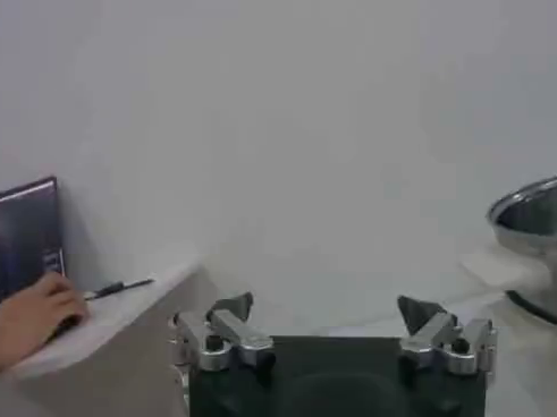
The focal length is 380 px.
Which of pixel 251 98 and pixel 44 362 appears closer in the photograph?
pixel 44 362

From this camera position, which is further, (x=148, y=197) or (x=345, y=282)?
(x=148, y=197)

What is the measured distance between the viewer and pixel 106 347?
86.2 centimetres

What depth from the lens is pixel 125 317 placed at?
52.6 centimetres

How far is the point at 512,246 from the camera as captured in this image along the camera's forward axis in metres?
0.316

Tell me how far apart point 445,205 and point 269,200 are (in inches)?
12.96

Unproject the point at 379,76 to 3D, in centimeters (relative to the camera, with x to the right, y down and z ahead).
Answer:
(18.0, -23.5, 65.1)

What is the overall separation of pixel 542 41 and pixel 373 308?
0.552m

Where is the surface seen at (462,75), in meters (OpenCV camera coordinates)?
(0.317, -0.230, 0.618)

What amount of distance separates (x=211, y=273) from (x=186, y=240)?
84 mm

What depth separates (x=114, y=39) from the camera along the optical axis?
747 mm

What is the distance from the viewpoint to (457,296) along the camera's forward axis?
68.2 centimetres

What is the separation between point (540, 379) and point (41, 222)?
2.877ft

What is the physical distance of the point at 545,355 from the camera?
0.958 ft

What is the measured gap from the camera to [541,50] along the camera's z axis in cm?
58.1

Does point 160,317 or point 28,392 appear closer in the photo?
point 160,317

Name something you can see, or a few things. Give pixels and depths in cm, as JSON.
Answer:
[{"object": "laptop screen", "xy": [5, 247], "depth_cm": 81.6}]

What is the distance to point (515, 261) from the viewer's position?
302mm
